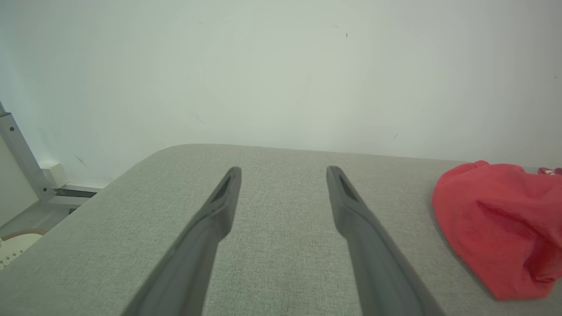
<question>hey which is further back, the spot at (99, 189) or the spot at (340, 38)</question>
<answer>The spot at (99, 189).</answer>
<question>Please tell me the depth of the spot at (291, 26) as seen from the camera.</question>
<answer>513 mm.</answer>
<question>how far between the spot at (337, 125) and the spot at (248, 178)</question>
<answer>364 mm.</answer>
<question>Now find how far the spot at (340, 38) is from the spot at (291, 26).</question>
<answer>126 mm.</answer>
